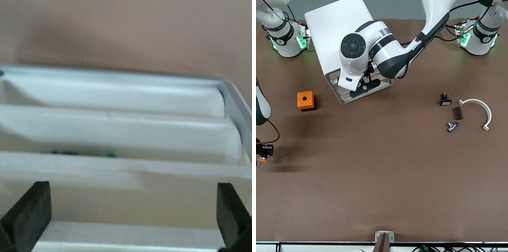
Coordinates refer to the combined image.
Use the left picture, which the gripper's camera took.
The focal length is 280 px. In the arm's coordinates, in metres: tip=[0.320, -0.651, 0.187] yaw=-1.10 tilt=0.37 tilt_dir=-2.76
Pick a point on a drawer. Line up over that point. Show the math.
Drawer: at (107, 130)
Where the gripper would land: (147, 75)
Offset right in the picture ~ -0.035 m
Offset up in the picture ~ -0.023 m
Picture right, in the arm's axes = (cos(yaw), sin(yaw)) = (cos(-1.10), sin(-1.10)) = (0.454, -0.891)
Picture up, in the arm's axes = (-sin(yaw), cos(yaw)) = (0.891, 0.454)
Move = offset right * picture right + offset up * picture up = -0.035 * (0.454, -0.891) + (-0.023) * (0.891, 0.454) = (-0.036, 0.021) m
Target = tip + move = (0.320, -0.651) + (-0.036, 0.021) = (0.284, -0.630) m
Length of the move = sqrt((-0.036)**2 + 0.021**2) = 0.042 m
Lined up before moving (within 0.02 m)? 0.042 >= 0.02, so no
